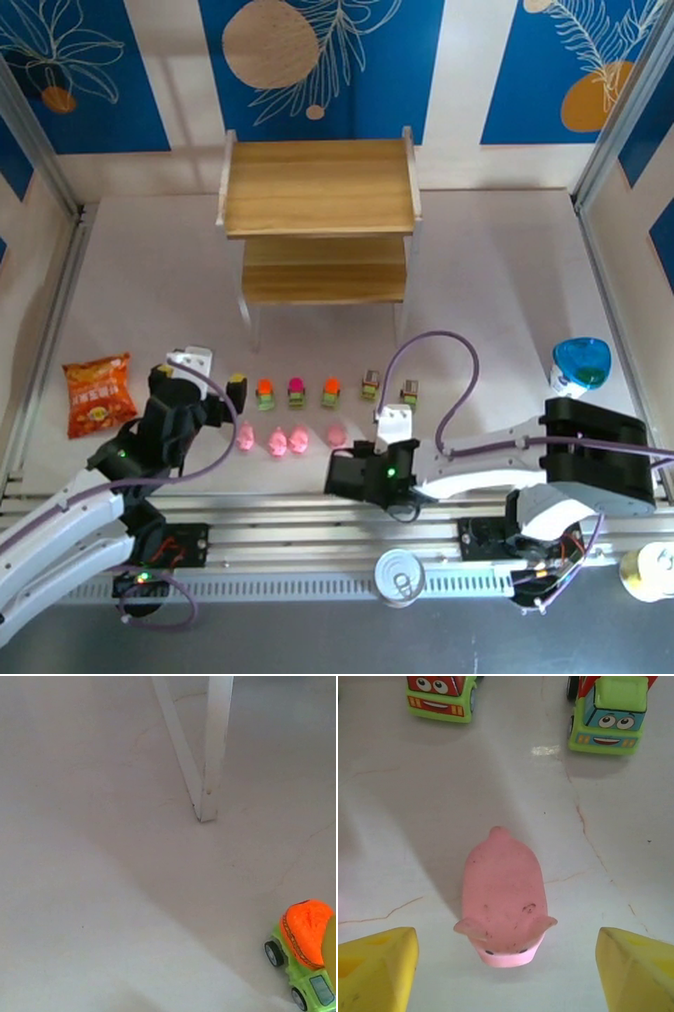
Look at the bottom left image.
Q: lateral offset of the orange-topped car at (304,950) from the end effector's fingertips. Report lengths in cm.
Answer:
right: 7.8 centimetres
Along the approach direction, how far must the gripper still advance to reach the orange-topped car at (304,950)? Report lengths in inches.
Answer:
2.1 inches
